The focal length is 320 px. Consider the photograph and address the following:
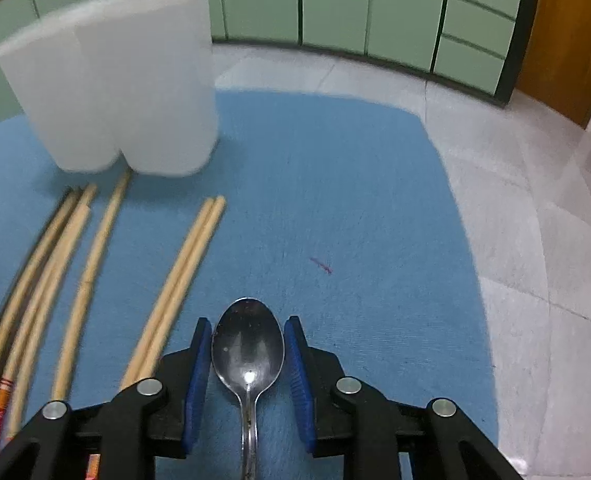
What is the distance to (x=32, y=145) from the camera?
0.780ft

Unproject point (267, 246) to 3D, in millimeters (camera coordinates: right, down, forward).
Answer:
(-16, 3, 176)

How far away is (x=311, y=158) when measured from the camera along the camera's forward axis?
0.223m

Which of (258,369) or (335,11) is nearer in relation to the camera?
(258,369)

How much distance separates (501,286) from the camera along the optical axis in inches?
29.66

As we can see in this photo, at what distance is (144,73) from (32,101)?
0.310ft

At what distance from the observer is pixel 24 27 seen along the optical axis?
76.4 cm

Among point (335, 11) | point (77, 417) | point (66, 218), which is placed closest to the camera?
point (77, 417)

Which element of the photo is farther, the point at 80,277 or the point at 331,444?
the point at 80,277

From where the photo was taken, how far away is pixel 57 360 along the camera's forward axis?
4.90 inches

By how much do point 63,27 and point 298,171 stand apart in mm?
175

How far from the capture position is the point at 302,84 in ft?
4.336

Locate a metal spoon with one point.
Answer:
[248, 353]

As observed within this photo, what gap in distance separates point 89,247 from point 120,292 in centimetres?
4.3

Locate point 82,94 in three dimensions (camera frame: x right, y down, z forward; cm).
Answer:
(-13.1, -9.5, 15.4)

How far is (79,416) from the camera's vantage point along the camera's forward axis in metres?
0.058

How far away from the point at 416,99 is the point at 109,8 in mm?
1460

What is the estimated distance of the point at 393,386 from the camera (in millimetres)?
133
